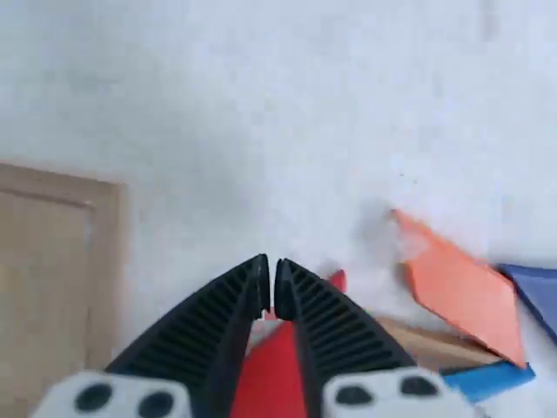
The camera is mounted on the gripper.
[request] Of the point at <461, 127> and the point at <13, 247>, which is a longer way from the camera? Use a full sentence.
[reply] Of the point at <461, 127> and the point at <13, 247>, the one with the larger depth is the point at <13, 247>.
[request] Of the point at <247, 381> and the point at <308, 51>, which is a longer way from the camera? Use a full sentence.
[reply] Of the point at <247, 381> and the point at <308, 51>, the one with the larger depth is the point at <247, 381>.
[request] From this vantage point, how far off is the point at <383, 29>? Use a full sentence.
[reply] The image puts the point at <383, 29> at a depth of 13.1 centimeters.
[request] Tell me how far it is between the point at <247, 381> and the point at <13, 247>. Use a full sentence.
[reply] From the point at <247, 381> to the point at <13, 247> it is 10.9 centimeters.
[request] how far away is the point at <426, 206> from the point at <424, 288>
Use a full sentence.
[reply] Measured in 3D, the distance from the point at <424, 288> to the point at <426, 206> is 3.0 centimeters.
